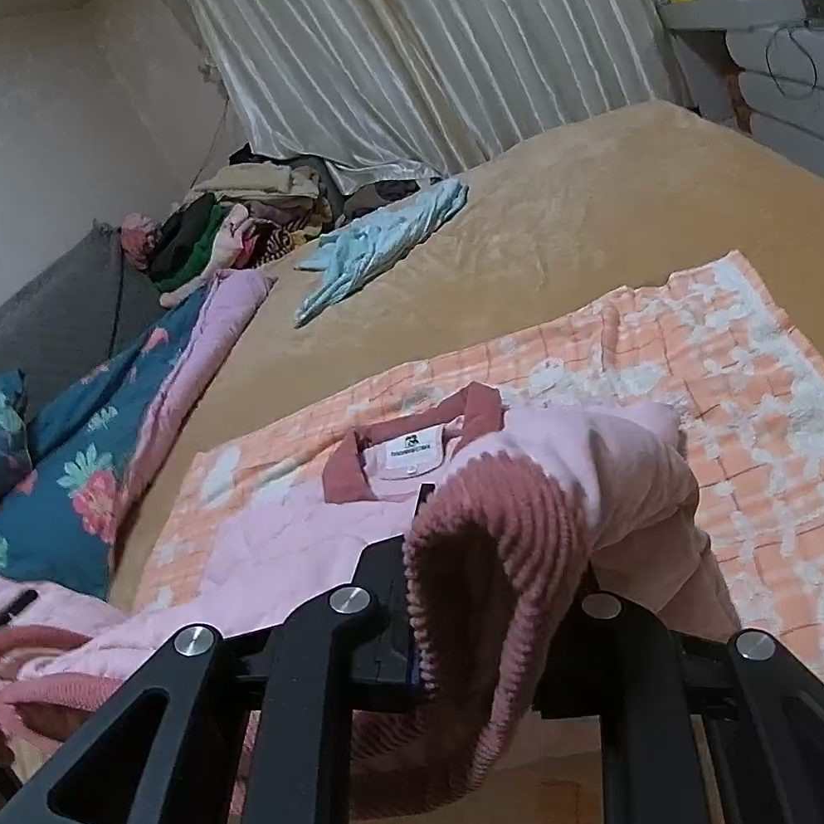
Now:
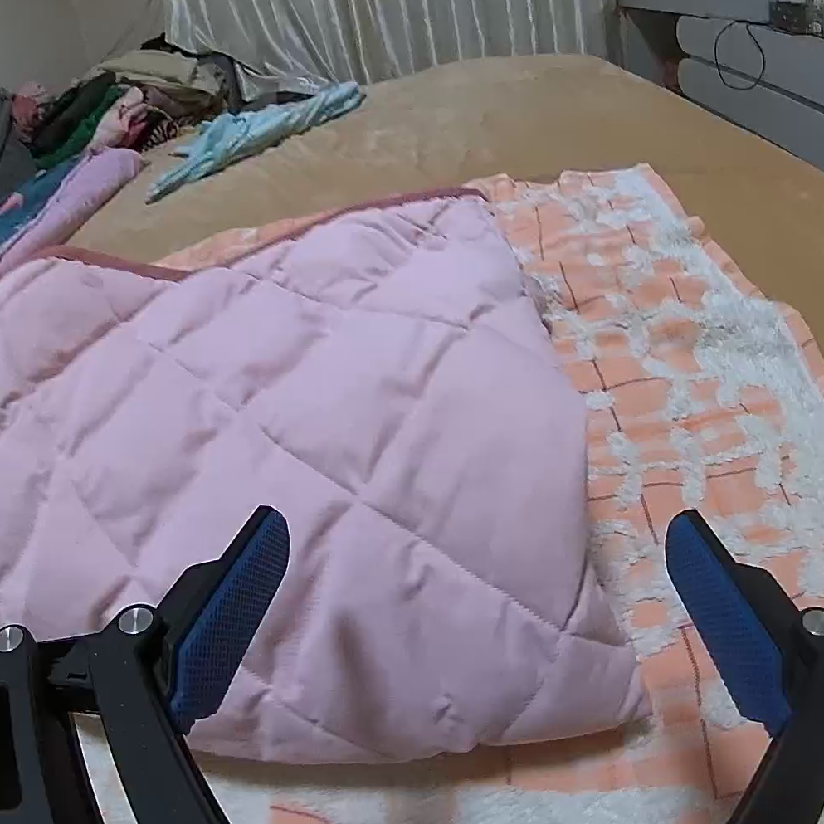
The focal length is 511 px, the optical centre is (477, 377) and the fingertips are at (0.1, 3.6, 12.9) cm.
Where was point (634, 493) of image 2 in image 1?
[749, 553]
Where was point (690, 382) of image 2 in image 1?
[785, 464]
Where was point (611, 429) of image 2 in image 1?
[732, 509]
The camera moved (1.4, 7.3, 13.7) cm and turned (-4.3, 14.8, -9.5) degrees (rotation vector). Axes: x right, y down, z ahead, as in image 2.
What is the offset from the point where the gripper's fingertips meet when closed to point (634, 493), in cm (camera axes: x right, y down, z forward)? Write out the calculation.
In image 1: (749, 553)
Lens distortion: too large to triangulate
Depth ≈ 23.6 cm
Right of the camera ≈ 7.6 cm
Down from the camera ≈ 5.6 cm
Offset = (right, down, depth) − fingertips = (7.6, 5.6, 23.6) − (0.1, 3.6, 12.9) = (7.5, 2.0, 10.7) cm
Between the fingers? no
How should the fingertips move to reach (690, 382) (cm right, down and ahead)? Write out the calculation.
In image 1: (785, 464)
Lens distortion: too large to triangulate
Depth ≈ 28.5 cm
Right of the camera ≈ 12.7 cm
Down from the camera ≈ 0.3 cm
Offset = (right, down, depth) − fingertips = (12.7, 0.3, 28.5) − (0.1, 3.6, 12.9) = (12.6, -3.3, 15.6) cm
Between the fingers? no
